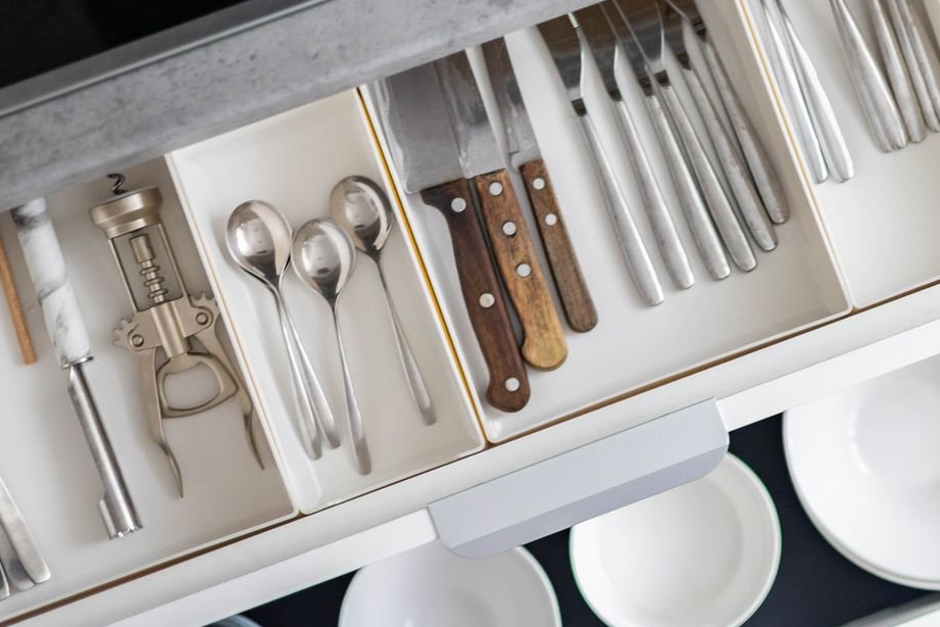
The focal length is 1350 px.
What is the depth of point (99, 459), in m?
0.73
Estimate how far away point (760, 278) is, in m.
0.76
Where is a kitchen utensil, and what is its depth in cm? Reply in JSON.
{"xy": [461, 216], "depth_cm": 75.0}
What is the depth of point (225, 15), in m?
0.57
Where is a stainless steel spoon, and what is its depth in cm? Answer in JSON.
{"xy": [329, 280], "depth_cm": 74.5}
